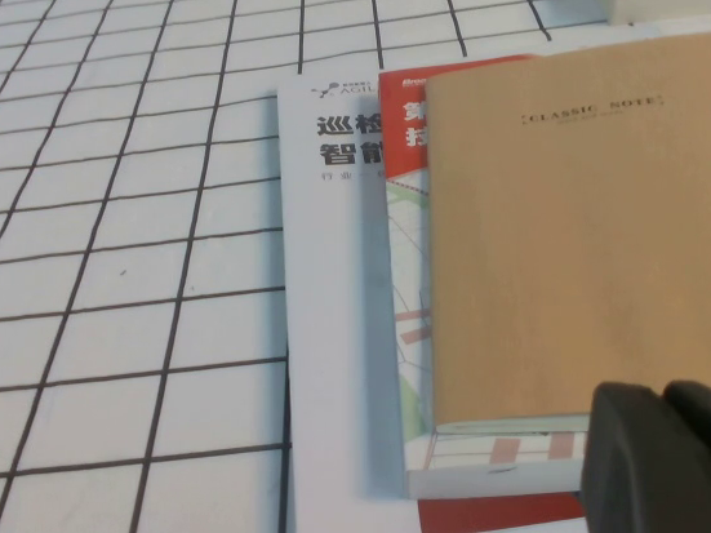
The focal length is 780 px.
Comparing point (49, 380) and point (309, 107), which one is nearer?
point (49, 380)

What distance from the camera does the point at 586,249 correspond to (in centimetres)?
28.7

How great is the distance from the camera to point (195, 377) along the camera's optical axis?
319 mm

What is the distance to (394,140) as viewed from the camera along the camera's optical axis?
37.4 centimetres

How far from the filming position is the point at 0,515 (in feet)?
0.94

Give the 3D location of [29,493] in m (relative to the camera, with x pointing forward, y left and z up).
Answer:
(0.292, 0.120, -0.084)

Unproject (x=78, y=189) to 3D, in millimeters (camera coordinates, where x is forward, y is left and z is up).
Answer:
(436, 153, 43)

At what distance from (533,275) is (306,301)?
0.10 metres

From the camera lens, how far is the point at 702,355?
24.4cm

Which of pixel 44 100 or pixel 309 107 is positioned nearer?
pixel 309 107

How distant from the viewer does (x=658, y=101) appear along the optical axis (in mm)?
345

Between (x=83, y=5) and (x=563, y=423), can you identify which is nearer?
(x=563, y=423)

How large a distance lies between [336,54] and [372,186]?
16.0 cm

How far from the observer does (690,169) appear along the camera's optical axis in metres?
0.31

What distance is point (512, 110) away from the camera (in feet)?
1.18

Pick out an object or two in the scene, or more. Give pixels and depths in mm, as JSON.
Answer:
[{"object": "tan notebook", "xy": [587, 213], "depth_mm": 301}]

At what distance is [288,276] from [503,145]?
0.361ft

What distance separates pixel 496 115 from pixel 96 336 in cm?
20.5
